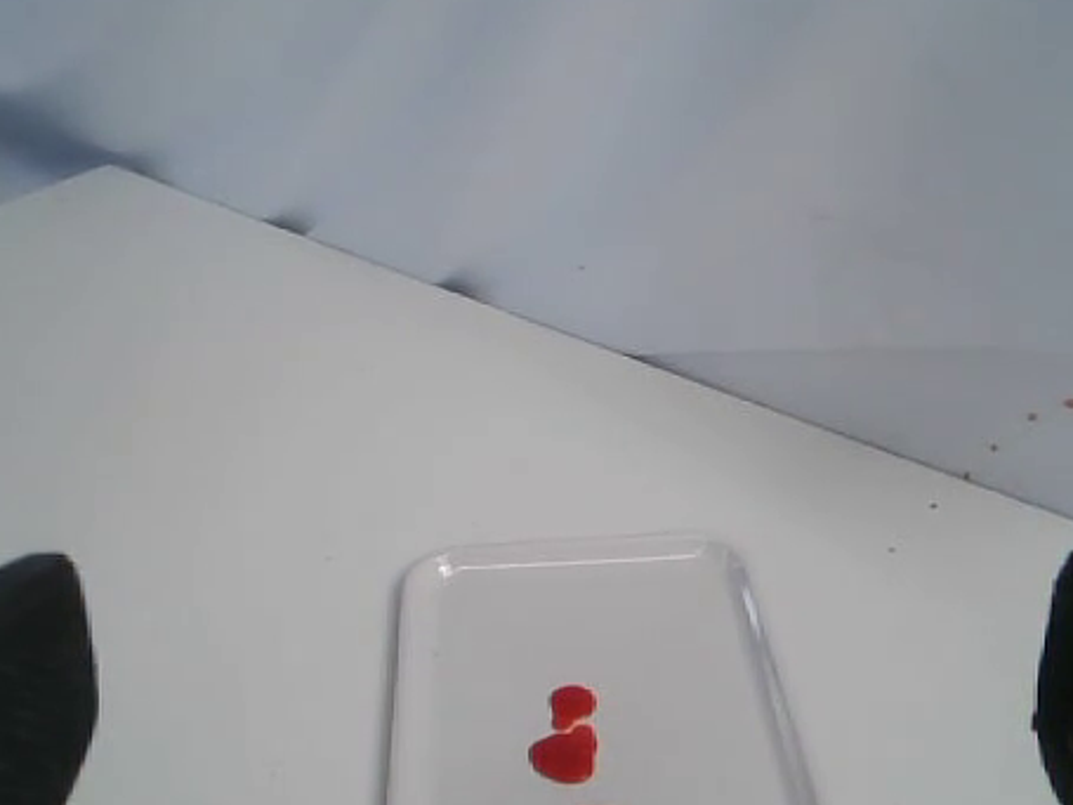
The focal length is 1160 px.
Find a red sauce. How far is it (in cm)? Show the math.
Position in the image: (564, 754)
Endpoints: (529, 754), (595, 754)
Apparent size = 595 - 529 = 66 px
True size ≈ 3.1 cm
Distance = focal length * true size / apparent size = 1160 * 3.1 / 66 = 54.5 cm
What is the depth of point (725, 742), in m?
0.561
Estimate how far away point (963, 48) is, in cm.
59.8
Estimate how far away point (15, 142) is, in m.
1.212
